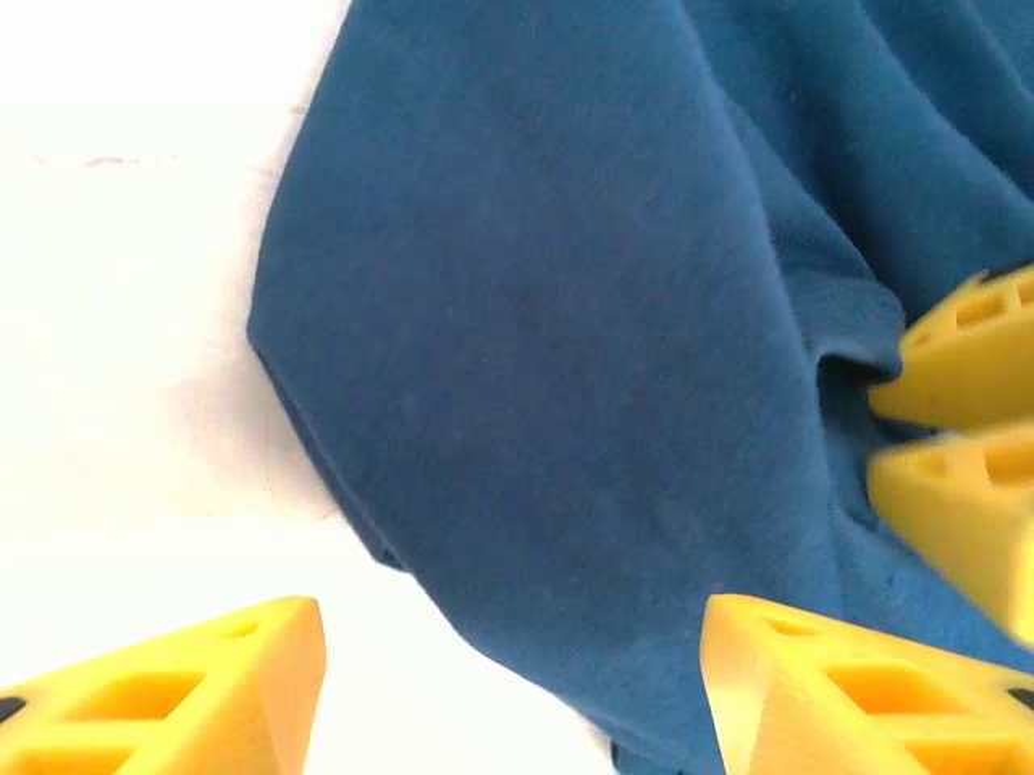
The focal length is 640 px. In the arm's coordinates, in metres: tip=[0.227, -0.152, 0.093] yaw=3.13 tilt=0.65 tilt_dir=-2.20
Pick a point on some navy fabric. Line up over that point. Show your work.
Navy fabric: pixel (601, 254)
Spot straight below the gripper: (428, 570)
Gap right in the image ≈ 0.031 m
Gap up in the image ≈ 0.065 m
Image right, in the arm's axes = (cos(yaw), sin(yaw)) = (cos(3.13), sin(3.13)) = (-1.000, 0.012)
Image up, in the arm's axes = (-sin(yaw), cos(yaw)) = (-0.012, -1.000)
Move = gap right * image right + gap up * image up = 0.031 * (-1.000, 0.012) + 0.065 * (-0.012, -1.000) = (-0.032, -0.065) m
New position = tip + move = (0.227, -0.152) + (-0.032, -0.065) = (0.195, -0.217) m
Distance to move = sqrt((-0.032)^2 + (-0.065)^2) = 0.072 m
Already lined up (within 0.02 m)? 0.072 >= 0.02, so no
